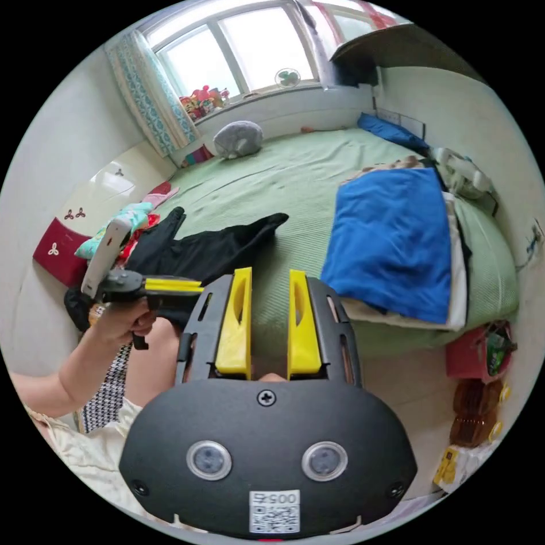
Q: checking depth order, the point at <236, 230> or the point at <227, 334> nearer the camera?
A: the point at <227, 334>
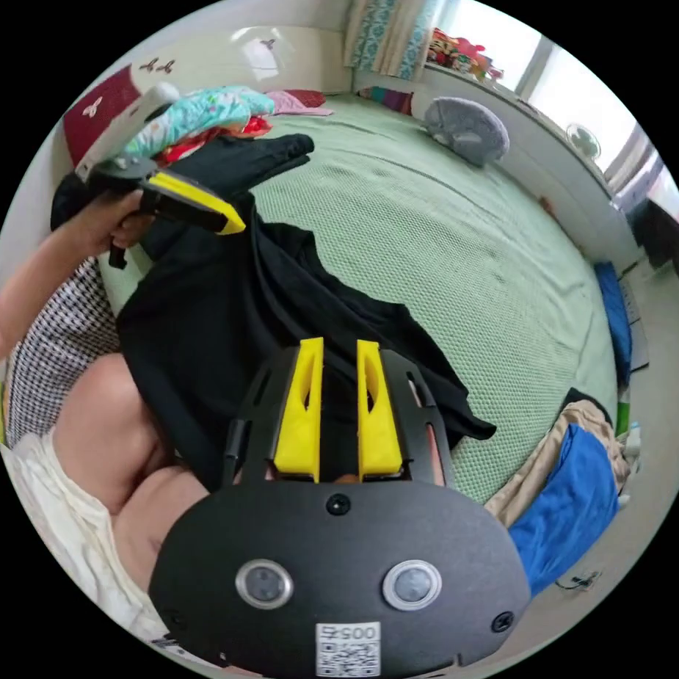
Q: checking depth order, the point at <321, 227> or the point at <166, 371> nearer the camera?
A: the point at <166, 371>
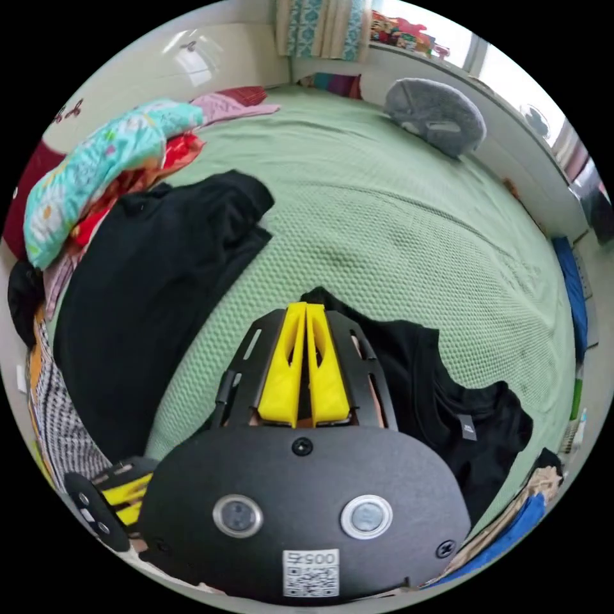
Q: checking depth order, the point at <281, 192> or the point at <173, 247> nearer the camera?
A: the point at <173, 247>
